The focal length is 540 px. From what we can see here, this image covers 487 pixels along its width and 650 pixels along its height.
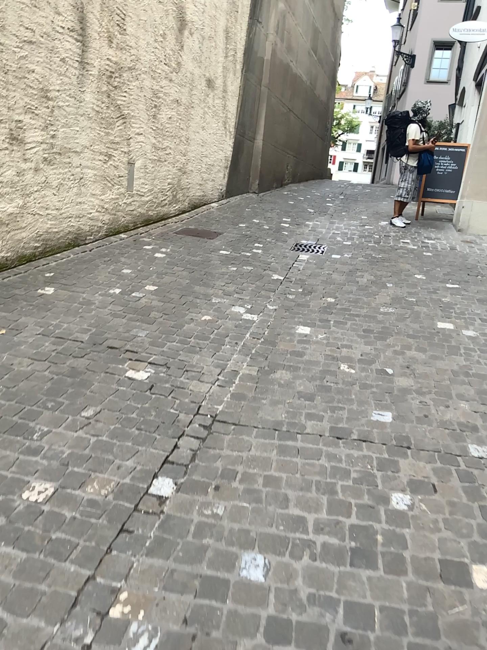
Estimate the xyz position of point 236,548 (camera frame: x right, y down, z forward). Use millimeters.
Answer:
(-22, 758, 1785)

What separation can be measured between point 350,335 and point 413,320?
638 mm

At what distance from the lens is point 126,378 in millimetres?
2828

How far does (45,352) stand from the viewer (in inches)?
118

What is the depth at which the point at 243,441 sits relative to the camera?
239 centimetres

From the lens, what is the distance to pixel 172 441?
7.72 ft

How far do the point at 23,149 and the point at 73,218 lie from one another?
0.85m

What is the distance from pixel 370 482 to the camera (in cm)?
215

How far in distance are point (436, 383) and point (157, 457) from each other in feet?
5.43

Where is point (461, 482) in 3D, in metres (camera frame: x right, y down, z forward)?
(0.88, 0.66, 2.18)

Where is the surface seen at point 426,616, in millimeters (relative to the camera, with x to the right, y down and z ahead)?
(534, 869, 1576)

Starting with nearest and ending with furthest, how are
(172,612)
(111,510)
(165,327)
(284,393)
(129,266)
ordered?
1. (172,612)
2. (111,510)
3. (284,393)
4. (165,327)
5. (129,266)

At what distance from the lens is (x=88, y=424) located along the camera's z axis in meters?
2.39

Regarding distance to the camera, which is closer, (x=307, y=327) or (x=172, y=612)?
(x=172, y=612)

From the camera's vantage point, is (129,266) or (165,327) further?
(129,266)

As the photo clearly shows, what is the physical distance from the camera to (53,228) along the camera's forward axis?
462cm

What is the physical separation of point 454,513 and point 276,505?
657mm

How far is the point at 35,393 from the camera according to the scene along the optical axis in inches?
102

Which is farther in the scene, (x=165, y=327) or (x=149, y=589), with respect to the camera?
(x=165, y=327)

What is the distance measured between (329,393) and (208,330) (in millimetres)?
1026

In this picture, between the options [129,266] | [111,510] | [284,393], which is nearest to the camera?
[111,510]

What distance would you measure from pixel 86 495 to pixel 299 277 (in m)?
3.27

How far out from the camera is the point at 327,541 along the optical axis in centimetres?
183
